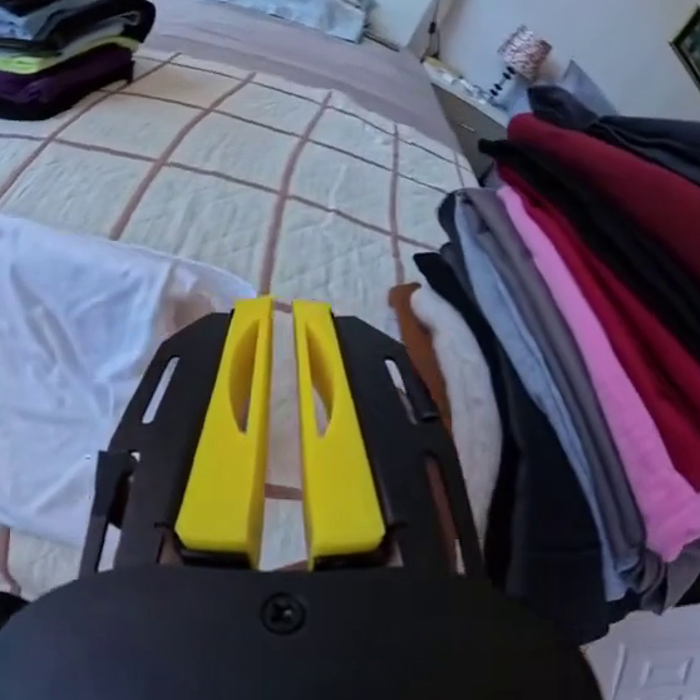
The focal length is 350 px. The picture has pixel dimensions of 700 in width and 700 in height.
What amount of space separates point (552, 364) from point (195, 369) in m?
0.19

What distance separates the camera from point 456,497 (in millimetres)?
70

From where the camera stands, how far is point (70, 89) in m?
0.36

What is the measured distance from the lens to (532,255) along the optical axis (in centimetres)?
21.5

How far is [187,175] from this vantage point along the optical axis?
41.3cm

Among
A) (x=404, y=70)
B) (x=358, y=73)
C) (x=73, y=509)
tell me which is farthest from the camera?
(x=404, y=70)

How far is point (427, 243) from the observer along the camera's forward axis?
55.9 centimetres

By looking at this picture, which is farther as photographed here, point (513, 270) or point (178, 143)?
point (178, 143)

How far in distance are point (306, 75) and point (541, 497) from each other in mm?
995

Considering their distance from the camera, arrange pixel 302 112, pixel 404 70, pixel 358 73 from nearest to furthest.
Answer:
1. pixel 302 112
2. pixel 358 73
3. pixel 404 70

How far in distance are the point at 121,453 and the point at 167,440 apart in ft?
0.04

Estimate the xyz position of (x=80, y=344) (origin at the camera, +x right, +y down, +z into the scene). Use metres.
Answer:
(-0.230, -0.005, 0.245)

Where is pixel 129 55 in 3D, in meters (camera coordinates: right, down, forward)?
(-0.397, -0.576, 0.443)

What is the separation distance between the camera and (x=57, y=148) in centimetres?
33.6

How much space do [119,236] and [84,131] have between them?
0.25 m

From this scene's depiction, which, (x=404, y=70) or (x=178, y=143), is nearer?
(x=178, y=143)

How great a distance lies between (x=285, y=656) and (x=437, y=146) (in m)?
0.99

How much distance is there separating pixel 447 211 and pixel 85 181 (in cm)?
43.7

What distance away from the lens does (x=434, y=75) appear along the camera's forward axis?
1492 mm

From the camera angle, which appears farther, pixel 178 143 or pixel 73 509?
pixel 178 143

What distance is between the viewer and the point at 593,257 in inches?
6.61

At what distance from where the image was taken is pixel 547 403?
0.19 metres

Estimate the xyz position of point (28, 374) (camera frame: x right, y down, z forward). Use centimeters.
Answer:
(-27.0, 2.2, 21.6)
